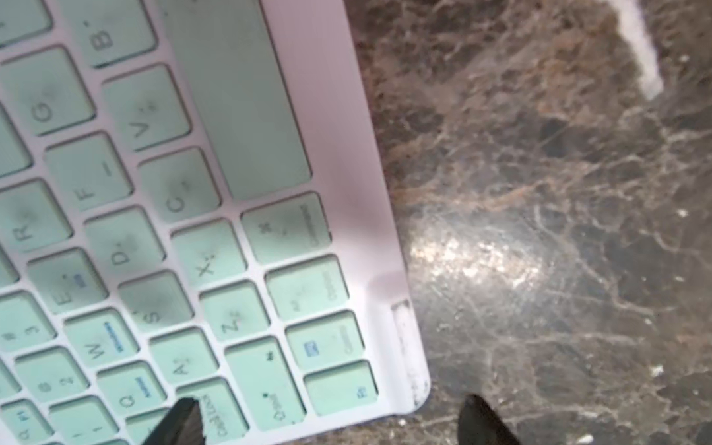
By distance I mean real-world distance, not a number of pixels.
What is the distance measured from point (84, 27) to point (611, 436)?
0.187 meters

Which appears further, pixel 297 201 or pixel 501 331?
pixel 501 331

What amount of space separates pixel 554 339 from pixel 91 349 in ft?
0.418

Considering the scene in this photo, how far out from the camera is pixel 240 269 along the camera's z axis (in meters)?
0.110

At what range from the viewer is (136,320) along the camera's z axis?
11.3cm

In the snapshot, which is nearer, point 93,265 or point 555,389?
point 93,265

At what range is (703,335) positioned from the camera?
5.62 inches

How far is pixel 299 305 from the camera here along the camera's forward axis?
11.7 centimetres

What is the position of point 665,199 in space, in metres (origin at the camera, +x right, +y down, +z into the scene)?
(0.077, -0.006, 0.117)

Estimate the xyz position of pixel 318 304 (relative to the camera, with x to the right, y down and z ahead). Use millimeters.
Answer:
(-10, 19, 118)

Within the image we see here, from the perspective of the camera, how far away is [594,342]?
0.139 metres

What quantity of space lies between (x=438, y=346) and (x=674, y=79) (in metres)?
0.085

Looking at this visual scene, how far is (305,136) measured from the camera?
0.321 ft

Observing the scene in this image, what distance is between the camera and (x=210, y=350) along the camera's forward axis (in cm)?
12.1

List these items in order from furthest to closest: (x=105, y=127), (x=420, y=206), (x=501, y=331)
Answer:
(x=501, y=331) > (x=420, y=206) > (x=105, y=127)

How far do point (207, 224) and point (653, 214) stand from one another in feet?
0.367

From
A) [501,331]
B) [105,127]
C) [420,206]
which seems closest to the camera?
[105,127]

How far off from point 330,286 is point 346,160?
0.032m

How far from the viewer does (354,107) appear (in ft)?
0.315

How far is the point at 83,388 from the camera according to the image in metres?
0.122

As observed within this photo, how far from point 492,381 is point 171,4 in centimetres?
12.9

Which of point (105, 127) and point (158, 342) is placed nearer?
point (105, 127)

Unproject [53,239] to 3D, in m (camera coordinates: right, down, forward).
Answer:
(-0.070, 0.003, 0.099)
